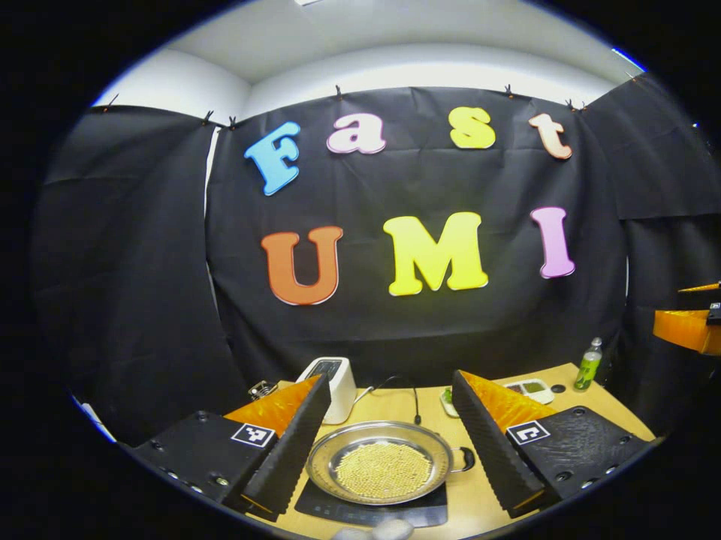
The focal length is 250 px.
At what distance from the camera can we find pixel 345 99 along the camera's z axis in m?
0.78

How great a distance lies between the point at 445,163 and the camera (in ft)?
2.43

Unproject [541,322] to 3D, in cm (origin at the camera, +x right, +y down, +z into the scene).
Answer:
(65.4, 22.0, 67.4)

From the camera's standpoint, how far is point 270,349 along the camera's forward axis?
2.768 ft

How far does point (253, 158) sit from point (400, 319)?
93.0 centimetres

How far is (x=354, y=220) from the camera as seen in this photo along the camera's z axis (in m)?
0.81

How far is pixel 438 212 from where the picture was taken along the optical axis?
0.76m

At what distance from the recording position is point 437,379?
750 millimetres

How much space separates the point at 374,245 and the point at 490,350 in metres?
0.59

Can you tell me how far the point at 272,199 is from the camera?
83.3 cm

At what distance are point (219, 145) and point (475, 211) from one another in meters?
1.16

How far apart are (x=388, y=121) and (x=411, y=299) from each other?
0.77m

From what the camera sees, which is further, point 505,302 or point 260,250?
point 260,250

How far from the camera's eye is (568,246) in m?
0.63

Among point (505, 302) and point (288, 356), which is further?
point (288, 356)

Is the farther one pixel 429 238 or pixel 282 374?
pixel 282 374

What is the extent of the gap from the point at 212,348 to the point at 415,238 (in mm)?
884

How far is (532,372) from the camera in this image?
0.68m

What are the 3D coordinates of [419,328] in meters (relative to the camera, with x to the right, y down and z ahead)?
(0.194, 0.226, 0.766)

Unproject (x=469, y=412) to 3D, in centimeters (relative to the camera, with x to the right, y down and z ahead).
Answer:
(5.4, 8.5, 9.5)

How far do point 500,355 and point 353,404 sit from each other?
0.55m
